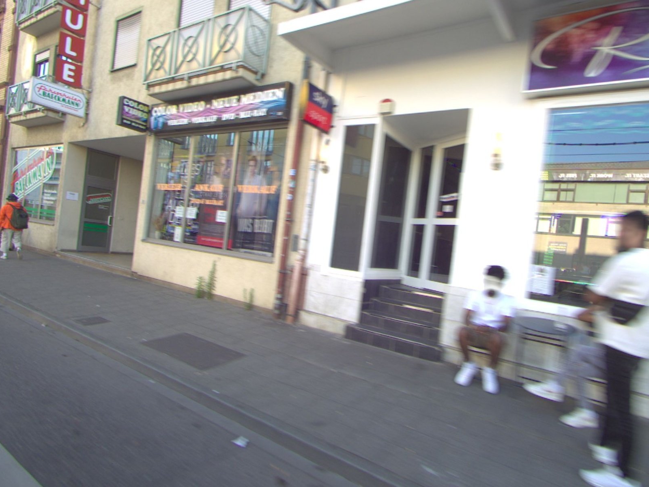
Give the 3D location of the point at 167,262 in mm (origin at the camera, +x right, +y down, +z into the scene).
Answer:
(-3345, 402, 8723)

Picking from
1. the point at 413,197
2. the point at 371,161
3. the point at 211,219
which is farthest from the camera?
the point at 211,219

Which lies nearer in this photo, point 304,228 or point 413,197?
point 304,228

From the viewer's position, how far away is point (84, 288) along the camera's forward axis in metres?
8.12

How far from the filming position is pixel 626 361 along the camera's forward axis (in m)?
2.53

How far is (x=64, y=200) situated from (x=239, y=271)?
7747mm

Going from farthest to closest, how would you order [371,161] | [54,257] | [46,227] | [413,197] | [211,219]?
[46,227] > [54,257] > [211,219] > [413,197] > [371,161]

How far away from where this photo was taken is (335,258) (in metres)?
6.05

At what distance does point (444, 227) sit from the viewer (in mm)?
6063

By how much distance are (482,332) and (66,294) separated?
733cm

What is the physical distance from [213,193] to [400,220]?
12.4 ft

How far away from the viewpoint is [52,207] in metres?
13.4

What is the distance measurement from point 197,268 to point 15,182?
430 inches

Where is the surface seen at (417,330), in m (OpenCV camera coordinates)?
(1.24, 1.11, 5.23)

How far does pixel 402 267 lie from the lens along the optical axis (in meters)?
6.83

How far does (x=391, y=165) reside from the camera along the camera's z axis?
616 centimetres

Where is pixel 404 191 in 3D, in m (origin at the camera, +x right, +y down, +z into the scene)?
(1.33, -0.83, 6.60)

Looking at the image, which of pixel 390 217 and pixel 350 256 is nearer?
pixel 350 256

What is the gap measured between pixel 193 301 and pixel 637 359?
6.82 m

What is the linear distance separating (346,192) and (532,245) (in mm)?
2684

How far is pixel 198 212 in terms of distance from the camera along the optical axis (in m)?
8.85

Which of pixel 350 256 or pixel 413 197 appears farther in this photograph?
pixel 413 197

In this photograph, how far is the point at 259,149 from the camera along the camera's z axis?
7847 mm
